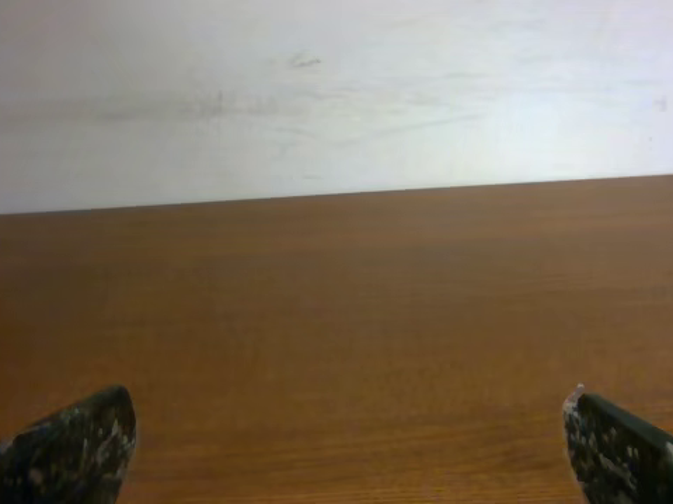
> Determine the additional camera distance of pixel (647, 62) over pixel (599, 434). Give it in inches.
Roughly 17.6 inches
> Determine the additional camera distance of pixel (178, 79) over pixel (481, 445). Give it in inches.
Roughly 11.1 inches
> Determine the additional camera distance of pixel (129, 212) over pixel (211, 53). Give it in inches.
Roughly 3.4 inches
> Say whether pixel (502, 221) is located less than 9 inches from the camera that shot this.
No
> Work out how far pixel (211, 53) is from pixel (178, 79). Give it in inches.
Roughly 2.0 inches
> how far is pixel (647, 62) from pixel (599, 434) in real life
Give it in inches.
Roughly 24.2 inches
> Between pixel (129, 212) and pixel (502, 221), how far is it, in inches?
Roughly 18.9 inches
